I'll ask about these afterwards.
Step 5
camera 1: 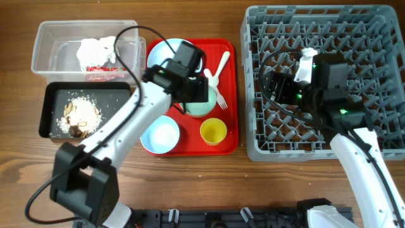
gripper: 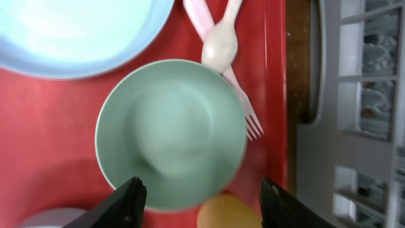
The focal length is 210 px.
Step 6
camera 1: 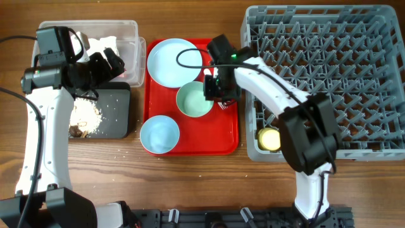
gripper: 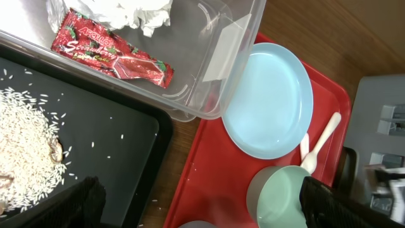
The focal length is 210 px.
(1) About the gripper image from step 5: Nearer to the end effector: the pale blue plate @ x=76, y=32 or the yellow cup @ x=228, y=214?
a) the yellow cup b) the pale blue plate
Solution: a)
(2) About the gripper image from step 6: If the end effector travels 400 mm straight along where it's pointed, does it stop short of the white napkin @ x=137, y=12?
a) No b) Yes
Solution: a)
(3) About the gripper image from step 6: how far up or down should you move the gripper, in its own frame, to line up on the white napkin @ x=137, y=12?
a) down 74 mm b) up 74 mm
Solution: b)
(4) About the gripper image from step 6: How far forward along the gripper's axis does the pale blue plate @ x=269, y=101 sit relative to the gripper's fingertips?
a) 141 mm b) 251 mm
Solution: b)
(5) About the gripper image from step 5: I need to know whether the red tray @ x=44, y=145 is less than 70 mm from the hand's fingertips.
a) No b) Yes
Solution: a)
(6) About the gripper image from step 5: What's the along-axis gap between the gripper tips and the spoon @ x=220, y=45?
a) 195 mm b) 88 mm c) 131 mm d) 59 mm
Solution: c)
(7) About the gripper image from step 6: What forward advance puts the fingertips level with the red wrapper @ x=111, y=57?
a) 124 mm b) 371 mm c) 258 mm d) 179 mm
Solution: d)
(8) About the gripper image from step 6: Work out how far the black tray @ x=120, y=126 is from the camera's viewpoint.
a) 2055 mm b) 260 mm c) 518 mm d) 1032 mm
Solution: b)
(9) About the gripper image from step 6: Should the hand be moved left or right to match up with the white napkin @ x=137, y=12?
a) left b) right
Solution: a)
